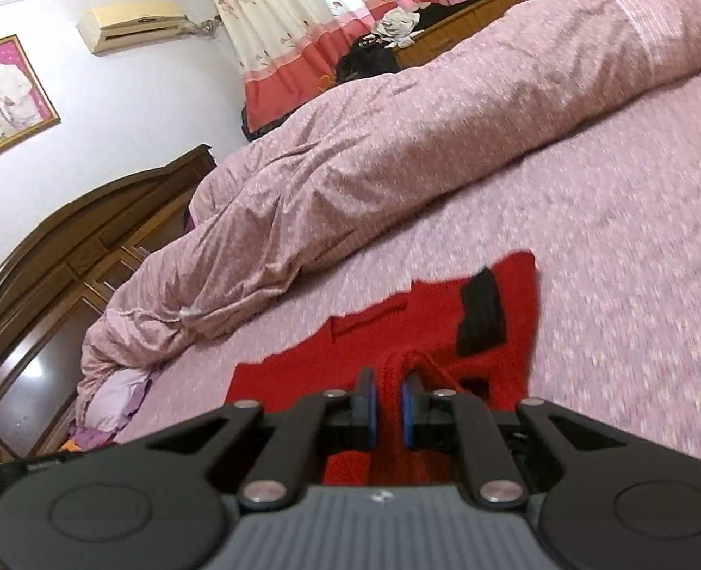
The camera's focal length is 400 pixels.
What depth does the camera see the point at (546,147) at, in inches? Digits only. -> 23.0
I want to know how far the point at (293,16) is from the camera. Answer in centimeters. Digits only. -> 234.3
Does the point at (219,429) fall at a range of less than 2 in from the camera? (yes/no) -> no
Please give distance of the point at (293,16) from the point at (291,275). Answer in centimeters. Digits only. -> 243.0
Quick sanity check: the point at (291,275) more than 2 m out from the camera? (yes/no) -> no
